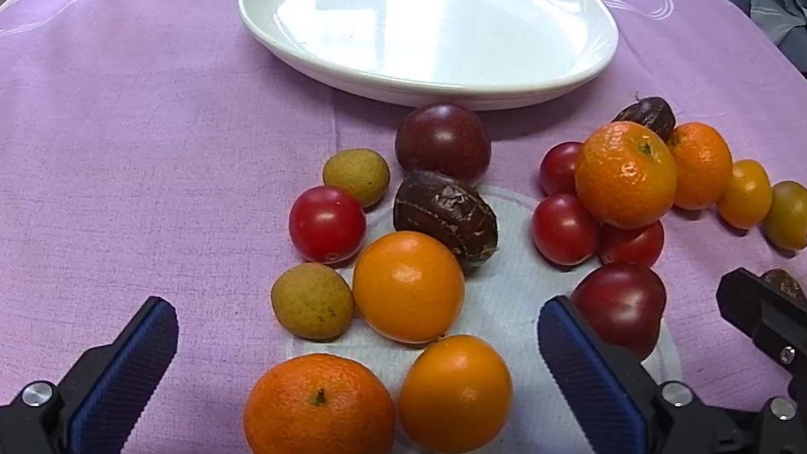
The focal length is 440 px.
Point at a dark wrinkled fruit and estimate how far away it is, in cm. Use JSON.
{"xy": [432, 203], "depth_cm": 15.1}
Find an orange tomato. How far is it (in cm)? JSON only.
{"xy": [456, 394], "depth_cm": 11.4}
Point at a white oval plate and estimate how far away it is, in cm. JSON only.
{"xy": [404, 19], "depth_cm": 29.4}
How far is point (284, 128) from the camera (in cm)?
22.4
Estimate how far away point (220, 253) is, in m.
0.176
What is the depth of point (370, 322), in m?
0.143
